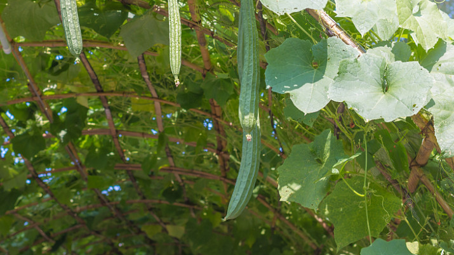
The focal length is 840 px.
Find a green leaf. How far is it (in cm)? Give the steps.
Location: (381, 86)
Edges: (332, 84), (428, 91)
Size in pixels = √((428 - 332)² + (91 - 84)²) = 96 px
Physical size ≈ 19.0 cm
Depth = focal length · physical size / size in pixels = 840 · 19.0 / 96 = 166.2 cm
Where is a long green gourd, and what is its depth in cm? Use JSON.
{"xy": [246, 108], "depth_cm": 165.0}
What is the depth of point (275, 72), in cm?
170.8
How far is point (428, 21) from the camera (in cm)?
184.9
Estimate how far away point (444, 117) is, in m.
1.662
